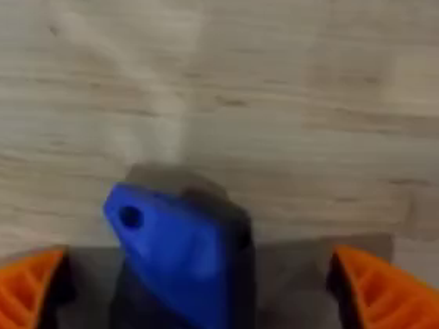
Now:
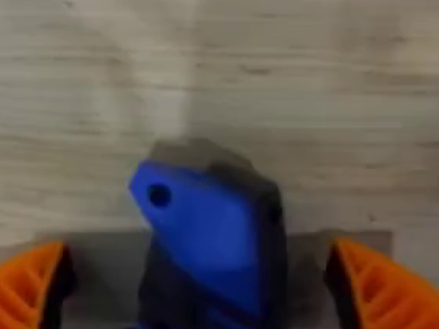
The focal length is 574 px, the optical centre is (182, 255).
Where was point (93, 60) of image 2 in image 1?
[74, 84]
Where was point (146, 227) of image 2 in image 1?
[120, 247]
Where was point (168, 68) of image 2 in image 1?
[147, 95]
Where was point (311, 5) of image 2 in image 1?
[285, 43]
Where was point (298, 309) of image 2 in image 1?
out of view
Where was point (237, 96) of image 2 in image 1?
[213, 126]
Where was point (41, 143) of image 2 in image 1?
[19, 161]
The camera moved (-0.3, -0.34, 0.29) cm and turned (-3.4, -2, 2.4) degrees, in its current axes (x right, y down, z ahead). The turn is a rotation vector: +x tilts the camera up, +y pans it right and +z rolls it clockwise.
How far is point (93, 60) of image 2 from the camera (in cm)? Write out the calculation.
Match in image 1: (74, 84)
Lens distortion: small
Corrected for the turn = (74, 84) rotated by (3.4, 2, -2.4) degrees = (85, 52)
Disparity in x = 85 - 93 = -8 px, too small to triangulate
Depth ~ 17.4 cm
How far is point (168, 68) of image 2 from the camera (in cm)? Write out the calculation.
Match in image 1: (147, 95)
Lens distortion: small
Corrected for the turn = (147, 95) rotated by (3.4, 2, -2.4) degrees = (159, 59)
Disparity in x = 159 - 168 = -9 px, too small to triangulate
Depth ~ 17.5 cm
